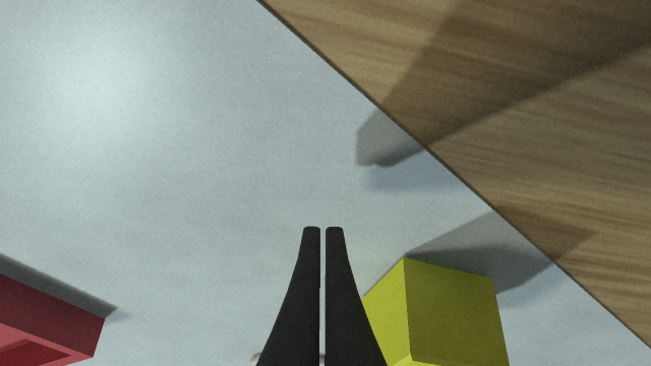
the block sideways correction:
Right by 3.4 cm
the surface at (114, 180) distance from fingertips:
5.9 cm
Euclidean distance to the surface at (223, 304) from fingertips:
8.5 cm
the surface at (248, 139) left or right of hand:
Left
